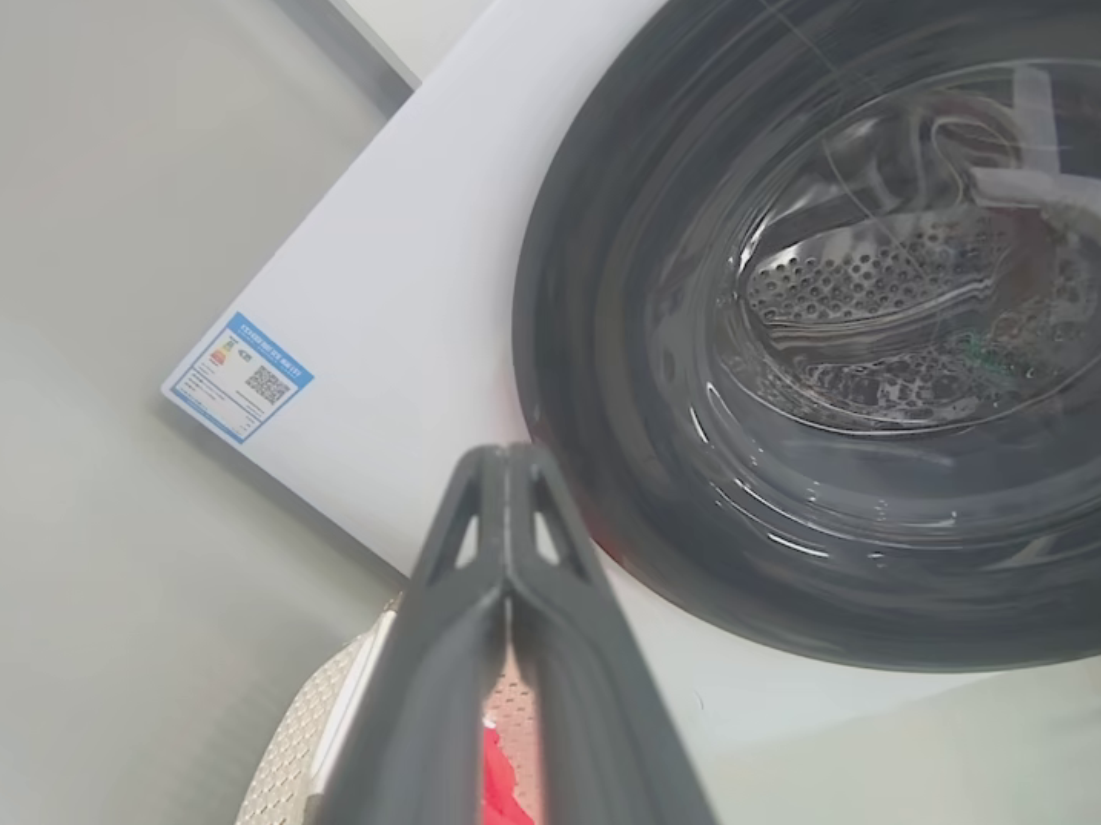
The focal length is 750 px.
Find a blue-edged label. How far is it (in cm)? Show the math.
Position in the image: (244, 380)
Opposite edges: (204, 349), (274, 414)
Apparent span = sqrt((274 - 204)^2 + (414 - 349)^2) = 96 px
True span ≈ 6.8 cm
Depth = focal length * true span / apparent span = 750 * 6.8 / 96 = 53.1 cm
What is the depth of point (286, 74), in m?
0.98
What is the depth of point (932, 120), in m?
0.35
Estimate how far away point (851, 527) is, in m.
0.46
